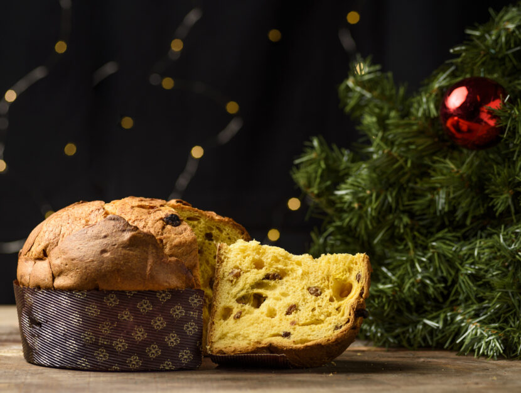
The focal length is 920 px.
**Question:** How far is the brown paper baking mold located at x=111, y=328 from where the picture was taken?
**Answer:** 700 millimetres from the camera.

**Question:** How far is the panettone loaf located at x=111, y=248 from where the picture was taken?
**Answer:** 704 millimetres from the camera.

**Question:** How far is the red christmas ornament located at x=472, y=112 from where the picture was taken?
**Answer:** 784 millimetres from the camera.

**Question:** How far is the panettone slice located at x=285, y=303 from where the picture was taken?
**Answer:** 747 millimetres from the camera.

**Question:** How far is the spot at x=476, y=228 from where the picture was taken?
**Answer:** 846 millimetres from the camera.

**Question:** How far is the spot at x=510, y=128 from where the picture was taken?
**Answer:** 780 millimetres from the camera.

